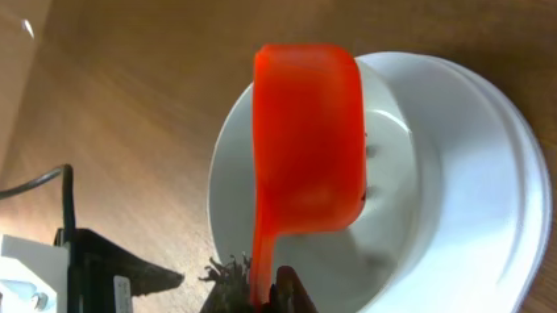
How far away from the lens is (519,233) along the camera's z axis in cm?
17.4

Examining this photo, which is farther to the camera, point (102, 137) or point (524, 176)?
point (102, 137)

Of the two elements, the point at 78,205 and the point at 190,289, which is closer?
the point at 190,289

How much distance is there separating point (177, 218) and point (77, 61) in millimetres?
393

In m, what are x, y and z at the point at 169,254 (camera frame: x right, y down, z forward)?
(-0.102, 0.091, 0.400)

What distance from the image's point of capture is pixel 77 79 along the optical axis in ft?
2.092

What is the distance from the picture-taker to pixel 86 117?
1.922ft

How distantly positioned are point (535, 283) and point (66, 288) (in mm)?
202

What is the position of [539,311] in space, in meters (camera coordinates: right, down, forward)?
(0.115, 0.068, 0.195)

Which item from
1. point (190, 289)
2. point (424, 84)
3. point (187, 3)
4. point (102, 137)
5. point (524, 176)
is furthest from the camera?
point (102, 137)

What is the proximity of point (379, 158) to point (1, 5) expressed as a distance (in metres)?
0.823

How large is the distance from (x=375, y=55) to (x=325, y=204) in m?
0.145

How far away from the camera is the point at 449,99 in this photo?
191 mm

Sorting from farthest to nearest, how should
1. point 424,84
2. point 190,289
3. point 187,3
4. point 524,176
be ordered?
point 187,3 → point 190,289 → point 424,84 → point 524,176

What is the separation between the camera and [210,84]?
392mm

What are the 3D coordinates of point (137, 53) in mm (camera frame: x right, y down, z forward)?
(-171, -125, 507)

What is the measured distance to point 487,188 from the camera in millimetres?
178

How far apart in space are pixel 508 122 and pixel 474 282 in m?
0.068

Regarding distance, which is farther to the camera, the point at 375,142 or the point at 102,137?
the point at 102,137

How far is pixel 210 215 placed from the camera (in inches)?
8.89

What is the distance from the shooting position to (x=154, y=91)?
1.515 ft

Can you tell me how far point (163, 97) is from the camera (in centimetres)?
44.6

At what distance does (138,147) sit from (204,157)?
4.95 inches
